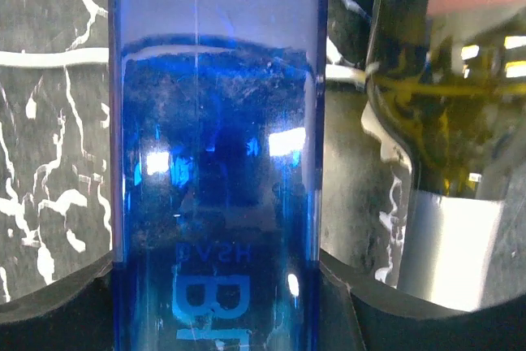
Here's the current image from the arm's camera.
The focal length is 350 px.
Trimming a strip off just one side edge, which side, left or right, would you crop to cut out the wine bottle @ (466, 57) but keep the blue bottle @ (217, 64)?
right
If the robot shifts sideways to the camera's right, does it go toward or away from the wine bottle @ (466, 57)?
toward
